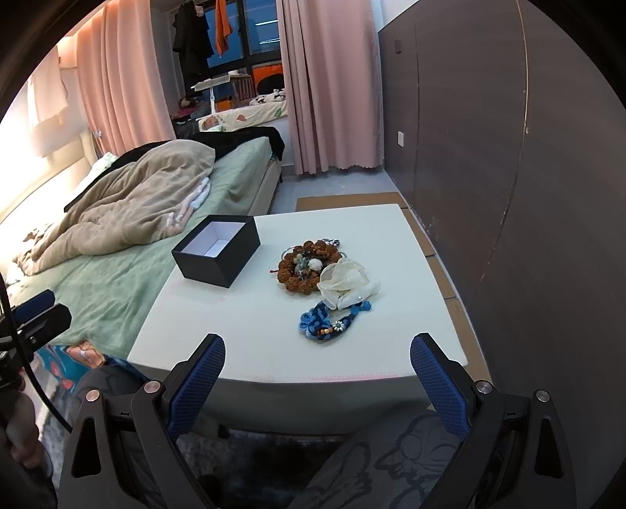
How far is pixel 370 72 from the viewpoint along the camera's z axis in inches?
47.77

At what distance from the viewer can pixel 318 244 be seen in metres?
0.36

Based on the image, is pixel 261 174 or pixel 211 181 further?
pixel 261 174

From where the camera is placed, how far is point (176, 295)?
1.145ft

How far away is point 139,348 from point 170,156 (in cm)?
72.1

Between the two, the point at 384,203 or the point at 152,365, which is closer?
the point at 152,365

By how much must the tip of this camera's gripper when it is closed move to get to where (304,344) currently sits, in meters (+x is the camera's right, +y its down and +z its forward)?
(-0.014, 0.049, 0.136)

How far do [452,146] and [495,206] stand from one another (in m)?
0.34

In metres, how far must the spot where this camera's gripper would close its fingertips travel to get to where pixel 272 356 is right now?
0.15

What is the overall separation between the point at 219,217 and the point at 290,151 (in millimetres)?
1547

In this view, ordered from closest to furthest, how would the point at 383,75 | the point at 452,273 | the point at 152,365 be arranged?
the point at 152,365 < the point at 452,273 < the point at 383,75

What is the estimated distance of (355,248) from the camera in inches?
15.30

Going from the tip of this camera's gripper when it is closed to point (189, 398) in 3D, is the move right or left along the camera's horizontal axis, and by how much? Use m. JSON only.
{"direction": "left", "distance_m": 0.048}

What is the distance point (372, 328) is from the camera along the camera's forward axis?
270mm

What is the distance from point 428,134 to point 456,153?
0.28m

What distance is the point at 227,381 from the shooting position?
242mm

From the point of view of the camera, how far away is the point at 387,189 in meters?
1.55

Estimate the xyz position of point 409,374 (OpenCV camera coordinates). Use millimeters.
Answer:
(95, 107, 218)

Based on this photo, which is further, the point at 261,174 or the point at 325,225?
the point at 261,174

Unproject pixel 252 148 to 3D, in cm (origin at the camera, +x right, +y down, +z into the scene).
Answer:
(-32.5, -61.3, 108.7)

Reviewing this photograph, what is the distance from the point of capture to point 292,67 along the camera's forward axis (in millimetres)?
1197

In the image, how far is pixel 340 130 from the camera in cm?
154.6

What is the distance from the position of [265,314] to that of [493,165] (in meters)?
0.71

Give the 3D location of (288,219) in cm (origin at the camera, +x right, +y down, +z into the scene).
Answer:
(-5.6, -10.2, 48.4)

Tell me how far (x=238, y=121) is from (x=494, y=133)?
1743 mm

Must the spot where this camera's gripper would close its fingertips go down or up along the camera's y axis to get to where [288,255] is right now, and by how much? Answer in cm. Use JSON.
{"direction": "up", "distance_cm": 5.7}

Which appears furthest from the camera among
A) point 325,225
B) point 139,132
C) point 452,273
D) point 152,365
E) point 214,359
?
point 139,132
